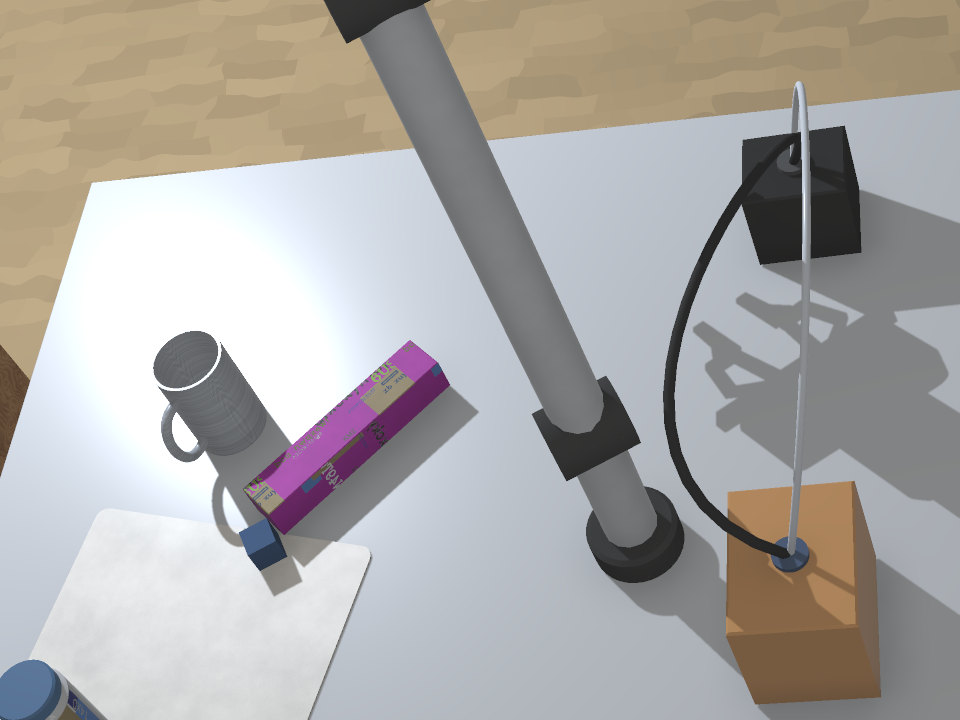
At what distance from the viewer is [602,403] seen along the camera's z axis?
1516 mm

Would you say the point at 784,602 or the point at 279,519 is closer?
the point at 784,602

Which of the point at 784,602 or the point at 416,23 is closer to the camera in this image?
the point at 416,23

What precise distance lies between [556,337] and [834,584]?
0.277m

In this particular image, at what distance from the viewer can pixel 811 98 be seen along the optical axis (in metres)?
2.780

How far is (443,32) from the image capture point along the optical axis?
308.8 centimetres

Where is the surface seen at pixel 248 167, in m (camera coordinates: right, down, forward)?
(-0.245, -0.204, 2.100)

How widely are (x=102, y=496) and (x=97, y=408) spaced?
4.27 inches

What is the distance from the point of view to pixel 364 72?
308.9cm

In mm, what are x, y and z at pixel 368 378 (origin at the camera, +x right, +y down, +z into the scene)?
(-103, 17, 1829)

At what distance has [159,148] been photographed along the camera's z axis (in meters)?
3.129

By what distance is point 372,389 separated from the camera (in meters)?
1.820

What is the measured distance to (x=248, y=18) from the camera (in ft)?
10.658

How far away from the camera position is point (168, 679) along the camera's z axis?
174.7cm

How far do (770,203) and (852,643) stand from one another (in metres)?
0.445

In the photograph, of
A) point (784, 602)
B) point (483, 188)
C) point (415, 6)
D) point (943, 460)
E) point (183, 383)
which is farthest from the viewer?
point (183, 383)

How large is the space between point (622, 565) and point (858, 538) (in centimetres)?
21.9
